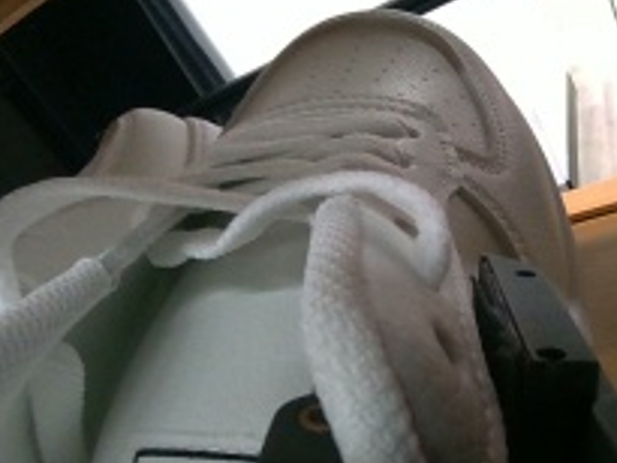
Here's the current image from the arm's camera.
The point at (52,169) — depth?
It's 1.51 metres away.
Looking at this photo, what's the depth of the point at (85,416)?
It's about 0.12 metres away.
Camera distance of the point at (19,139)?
Its depth is about 1.47 metres.
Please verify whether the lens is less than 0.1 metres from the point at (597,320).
nope
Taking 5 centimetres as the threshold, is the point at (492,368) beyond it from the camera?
yep
